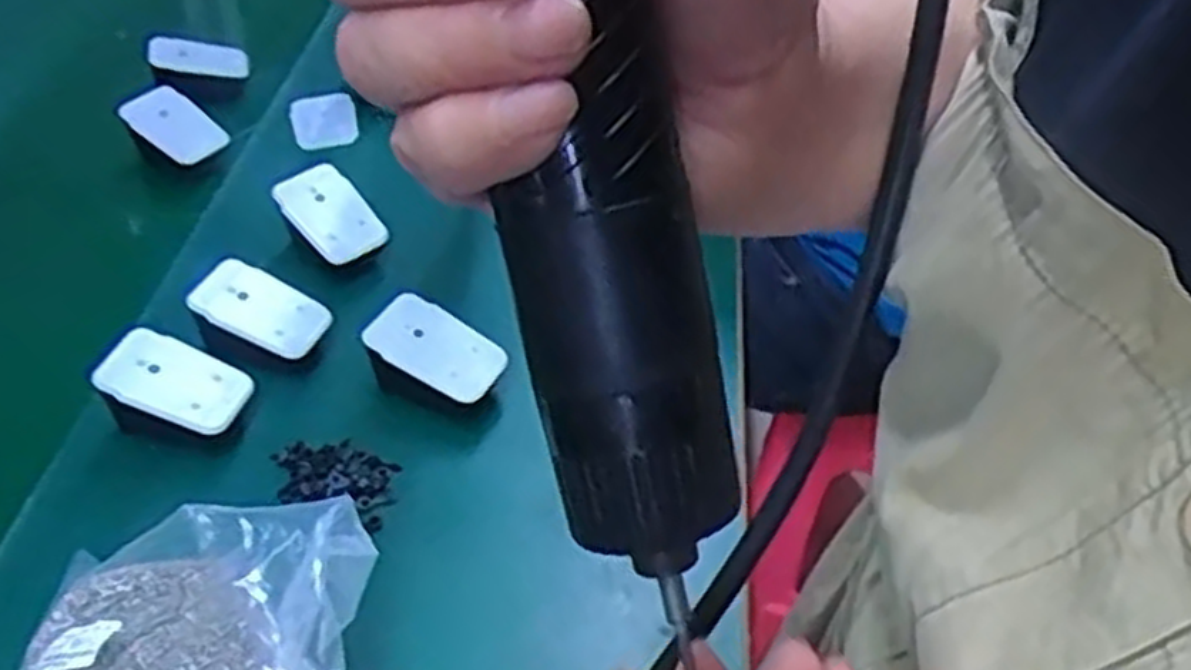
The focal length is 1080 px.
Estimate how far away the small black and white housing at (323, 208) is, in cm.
66.1
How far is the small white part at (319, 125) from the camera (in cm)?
80.6
